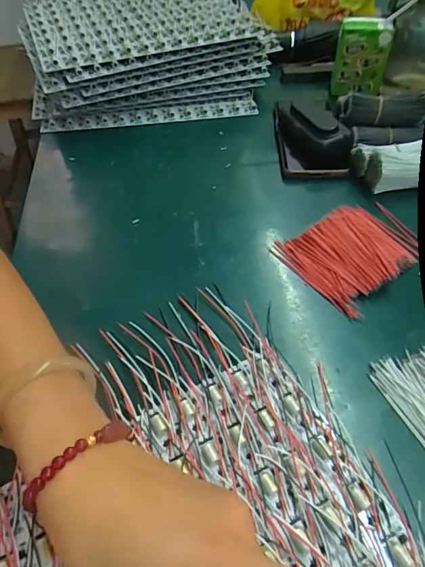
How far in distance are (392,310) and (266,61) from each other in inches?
15.56

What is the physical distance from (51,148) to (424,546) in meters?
0.535

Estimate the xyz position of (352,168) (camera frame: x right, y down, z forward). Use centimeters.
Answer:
(16.0, -13.2, 47.2)

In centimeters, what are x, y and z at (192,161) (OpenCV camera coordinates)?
(-2.4, -14.5, 49.1)

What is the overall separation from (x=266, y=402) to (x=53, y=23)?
0.580 meters

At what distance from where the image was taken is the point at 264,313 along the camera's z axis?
0.356 metres

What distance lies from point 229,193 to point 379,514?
0.328m

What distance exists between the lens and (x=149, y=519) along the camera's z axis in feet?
0.568

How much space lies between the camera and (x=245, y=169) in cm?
48.5

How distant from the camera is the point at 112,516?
17.2 cm

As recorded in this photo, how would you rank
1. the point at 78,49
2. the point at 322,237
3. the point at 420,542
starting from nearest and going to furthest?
the point at 420,542 → the point at 322,237 → the point at 78,49

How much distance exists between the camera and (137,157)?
500 millimetres

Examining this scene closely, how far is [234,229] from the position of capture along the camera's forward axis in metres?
0.416

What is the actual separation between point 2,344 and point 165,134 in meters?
0.373

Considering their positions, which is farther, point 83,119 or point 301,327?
point 83,119

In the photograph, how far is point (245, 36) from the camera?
544mm

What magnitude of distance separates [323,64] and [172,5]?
0.232m

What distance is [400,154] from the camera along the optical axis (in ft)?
1.423

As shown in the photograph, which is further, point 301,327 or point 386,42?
point 386,42

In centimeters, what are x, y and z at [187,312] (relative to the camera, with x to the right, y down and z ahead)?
(-2.2, 2.5, 35.7)

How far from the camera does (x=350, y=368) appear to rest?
32.3cm

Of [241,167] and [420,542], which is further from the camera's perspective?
[241,167]

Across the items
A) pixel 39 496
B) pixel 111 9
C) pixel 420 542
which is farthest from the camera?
pixel 111 9
